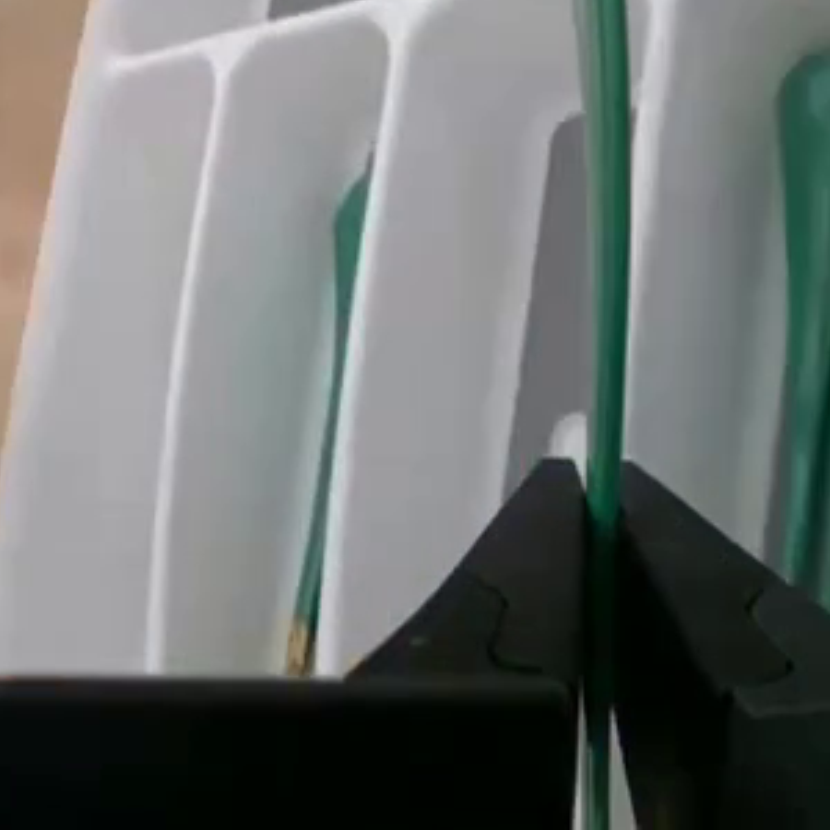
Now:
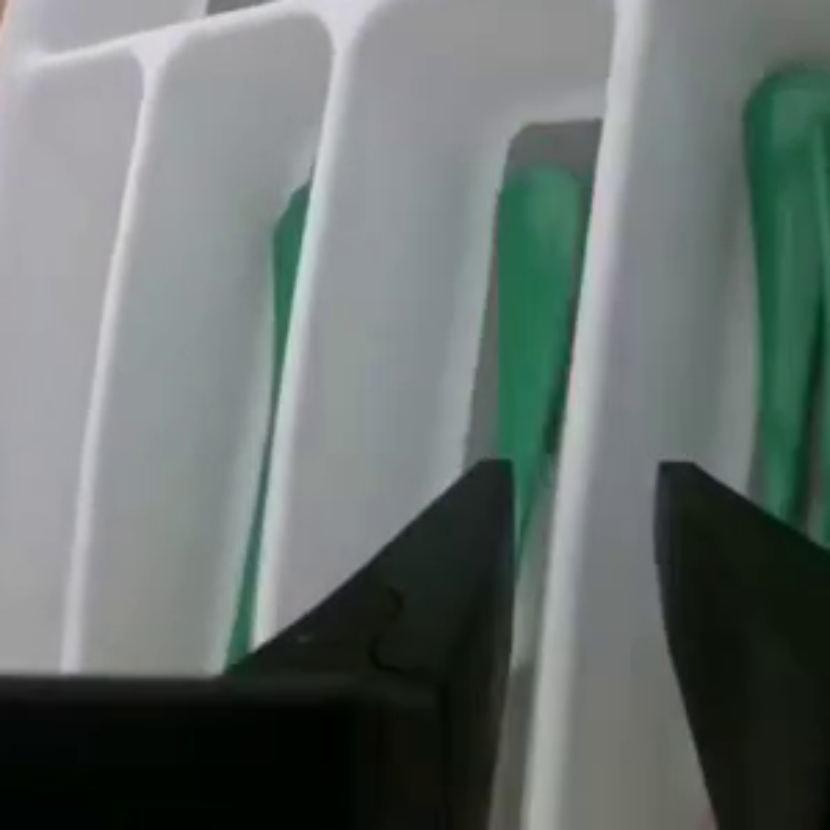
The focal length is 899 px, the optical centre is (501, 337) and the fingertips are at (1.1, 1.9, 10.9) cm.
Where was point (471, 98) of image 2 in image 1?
[517, 92]
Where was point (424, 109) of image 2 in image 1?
[473, 105]
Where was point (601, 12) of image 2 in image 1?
[639, 12]
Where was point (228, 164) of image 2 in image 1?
[291, 160]
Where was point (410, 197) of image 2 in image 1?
[460, 190]
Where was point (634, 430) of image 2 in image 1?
[665, 415]
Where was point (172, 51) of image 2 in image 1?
[242, 53]
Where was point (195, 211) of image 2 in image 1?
[261, 206]
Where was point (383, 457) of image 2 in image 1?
[437, 454]
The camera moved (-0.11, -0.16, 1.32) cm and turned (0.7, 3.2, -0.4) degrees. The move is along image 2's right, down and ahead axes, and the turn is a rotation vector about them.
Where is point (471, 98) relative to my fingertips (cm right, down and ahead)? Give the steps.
In image 1: (517, 92)
Lens distortion: small
With the camera's turn undone = (517, 92) rotated by (-0.7, -3.2, 0.4) degrees = (468, 104)
Parallax in y = 104 - 98 = 6 px, too small to triangulate
Depth by eye ≈ 18.1 cm
Right of the camera = (x - centre x) * depth / focal length = (471 - 501) * 18.1 / 899 = -0.6 cm
Down from the camera = (y - centre y) * depth / focal length = (98 - 337) * 18.1 / 899 = -4.8 cm
From the fingertips = (right, down, depth) - fingertips = (-0.6, -4.8, 18.1) - (1.1, 1.9, 10.9) = (-1.7, -6.7, 7.2) cm
Between the fingers? no
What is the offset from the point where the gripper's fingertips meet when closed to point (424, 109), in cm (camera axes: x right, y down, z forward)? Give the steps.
In image 1: (473, 105)
Lens distortion: small
With the camera's turn undone = (473, 105) rotated by (-0.7, -3.2, 0.4) degrees = (424, 116)
Parallax in y = 116 - 109 = 7 px, too small to triangulate
Depth by eye ≈ 17.9 cm
Right of the camera = (x - centre x) * depth / focal length = (424 - 501) * 17.9 / 899 = -1.5 cm
Down from the camera = (y - centre y) * depth / focal length = (109 - 337) * 17.9 / 899 = -4.5 cm
From the fingertips = (right, down, depth) - fingertips = (-1.5, -4.5, 17.9) - (1.1, 1.9, 10.9) = (-2.6, -6.4, 7.0) cm
Between the fingers? no
